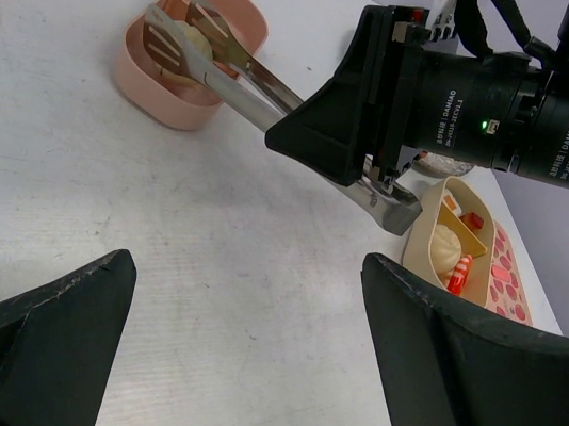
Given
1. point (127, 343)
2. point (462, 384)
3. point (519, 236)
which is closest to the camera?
point (462, 384)

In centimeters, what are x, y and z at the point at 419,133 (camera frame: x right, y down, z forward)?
(7.5, -4.5, 23.9)

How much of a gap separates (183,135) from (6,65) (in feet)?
0.488

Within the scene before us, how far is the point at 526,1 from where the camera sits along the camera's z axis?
762 mm

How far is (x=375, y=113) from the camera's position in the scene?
0.246 metres

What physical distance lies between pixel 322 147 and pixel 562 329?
2.097ft

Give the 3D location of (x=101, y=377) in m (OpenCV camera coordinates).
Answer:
(-0.054, 0.049, 0.120)

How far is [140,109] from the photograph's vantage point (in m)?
0.367

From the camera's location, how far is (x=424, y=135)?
0.238 m

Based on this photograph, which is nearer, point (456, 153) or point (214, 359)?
point (456, 153)

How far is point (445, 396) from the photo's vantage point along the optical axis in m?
0.084

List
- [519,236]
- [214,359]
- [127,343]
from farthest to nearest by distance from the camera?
[519,236]
[214,359]
[127,343]

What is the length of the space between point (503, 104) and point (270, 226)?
23.5 centimetres

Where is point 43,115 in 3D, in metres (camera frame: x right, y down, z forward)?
(-0.187, -0.076, 0.312)

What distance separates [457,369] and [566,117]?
172 mm

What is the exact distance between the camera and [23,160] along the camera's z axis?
290mm

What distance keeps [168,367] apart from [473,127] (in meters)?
0.249

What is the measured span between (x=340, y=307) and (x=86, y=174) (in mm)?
260

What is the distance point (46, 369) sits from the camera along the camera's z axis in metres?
0.089

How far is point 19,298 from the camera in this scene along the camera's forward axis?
9.5 cm

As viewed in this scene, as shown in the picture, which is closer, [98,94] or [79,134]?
[79,134]

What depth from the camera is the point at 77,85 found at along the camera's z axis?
339mm
